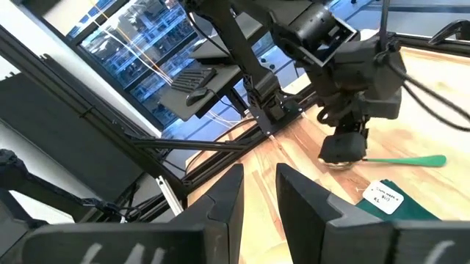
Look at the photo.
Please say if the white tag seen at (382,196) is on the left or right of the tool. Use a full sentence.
With the gripper as reference, the white tag seen at (382,196) sits to the right.

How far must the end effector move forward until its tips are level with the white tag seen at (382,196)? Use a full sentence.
Projected onto the approach axis, the distance from the fingertips to the white tag seen at (382,196) comes to 22.3 centimetres.

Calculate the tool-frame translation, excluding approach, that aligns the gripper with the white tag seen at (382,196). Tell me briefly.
The gripper should go 21.5 centimetres right and 17.1 centimetres down.

